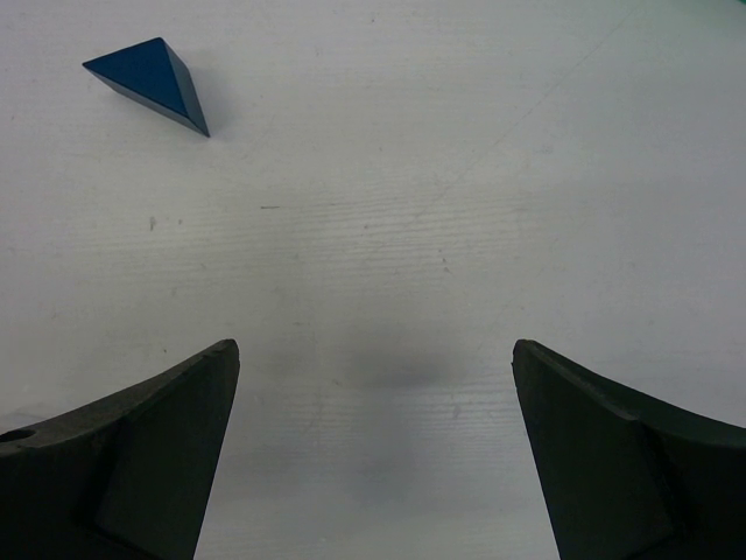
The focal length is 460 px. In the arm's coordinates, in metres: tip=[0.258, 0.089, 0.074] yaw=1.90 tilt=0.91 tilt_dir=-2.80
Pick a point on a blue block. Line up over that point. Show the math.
Blue block: at (146, 72)
Going straight down, the gripper lands at: (382, 327)
Gap right in the picture ≈ -0.110 m
Gap up in the picture ≈ 0.119 m
Picture right, in the arm's axes = (cos(yaw), sin(yaw)) = (cos(1.90), sin(1.90)) = (-0.323, 0.946)
Picture up, in the arm's axes = (-sin(yaw), cos(yaw)) = (-0.946, -0.323)
Move = gap right × picture right + gap up × picture up = -0.110 × (-0.323, 0.946) + 0.119 × (-0.946, -0.323) = (-0.077, -0.142) m
Goal = tip + move = (0.258, 0.089) + (-0.077, -0.142) = (0.181, -0.053) m
Distance to move = √((-0.077)² + (-0.142)²) = 0.162 m
Already lined up (within 0.02 m)? 0.162 ≥ 0.02, so no
